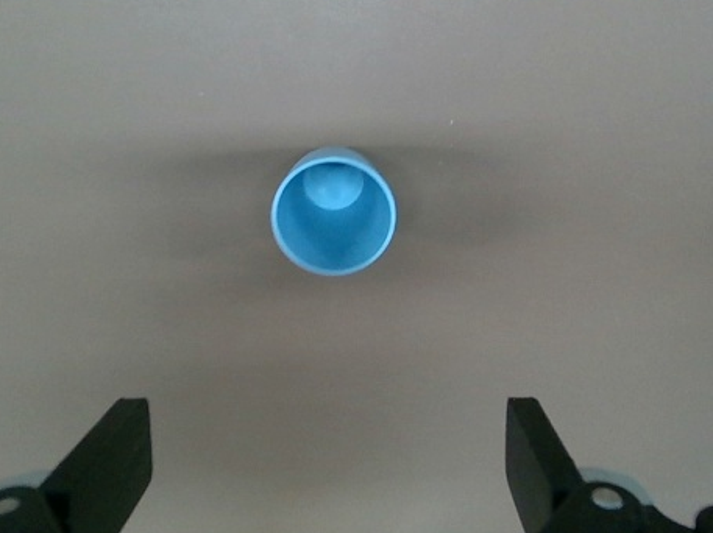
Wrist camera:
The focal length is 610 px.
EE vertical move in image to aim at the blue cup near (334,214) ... up
